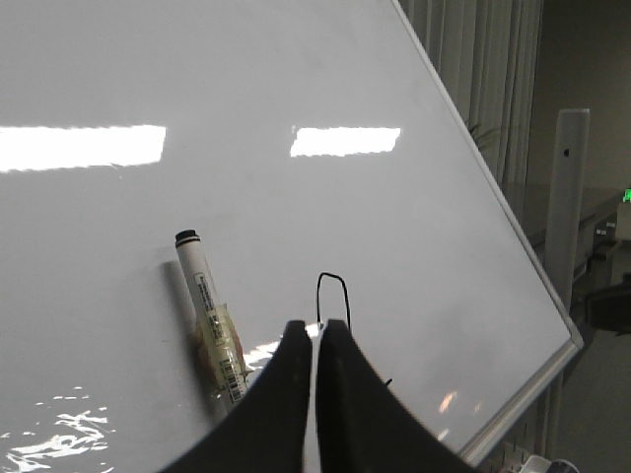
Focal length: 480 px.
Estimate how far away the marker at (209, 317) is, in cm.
27.2
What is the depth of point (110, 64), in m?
0.340
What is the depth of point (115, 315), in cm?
26.6
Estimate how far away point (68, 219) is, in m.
0.274
